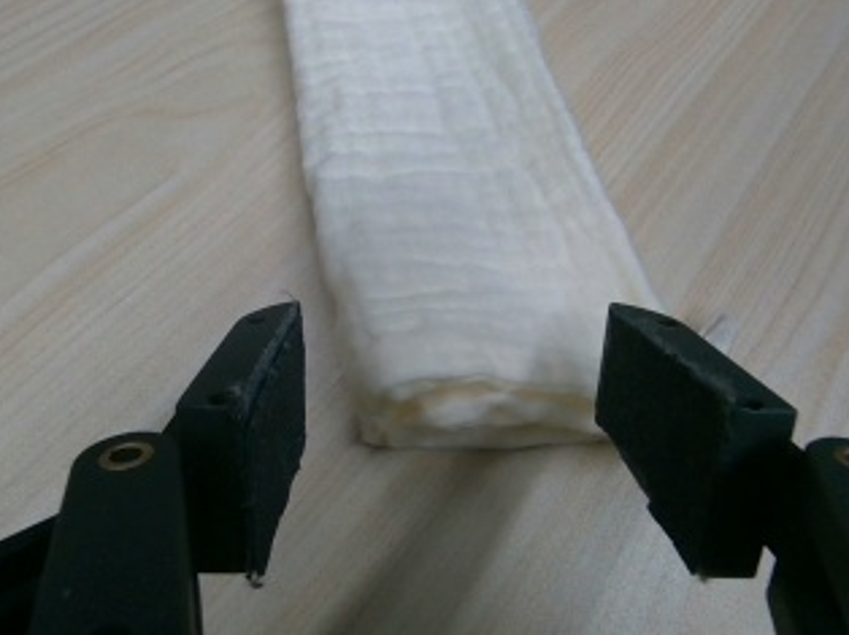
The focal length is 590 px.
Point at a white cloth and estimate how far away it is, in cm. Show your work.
Pixel: (477, 252)
Edges: (316, 235), (598, 183)
Apparent size = sqrt((598 - 316)**2 + (235 - 183)**2) = 287 px
Real size ~ 7.9 cm
Depth = focal length * real size / apparent size = 590 * 7.9 / 287 = 16.2 cm
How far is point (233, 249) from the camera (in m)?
0.146
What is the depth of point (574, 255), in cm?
15.3
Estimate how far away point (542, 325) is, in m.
0.143
